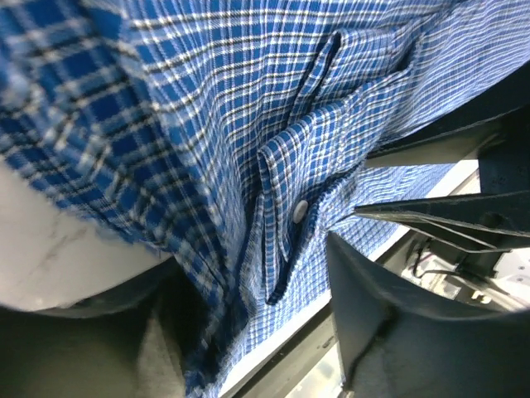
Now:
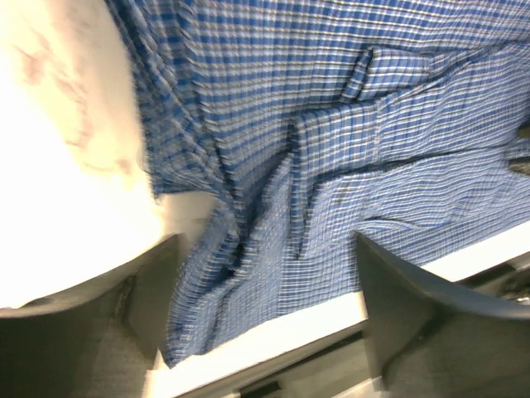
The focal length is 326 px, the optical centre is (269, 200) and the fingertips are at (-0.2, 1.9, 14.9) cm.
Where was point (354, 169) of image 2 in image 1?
[317, 184]
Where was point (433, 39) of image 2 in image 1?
[395, 7]
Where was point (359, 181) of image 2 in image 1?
[321, 199]
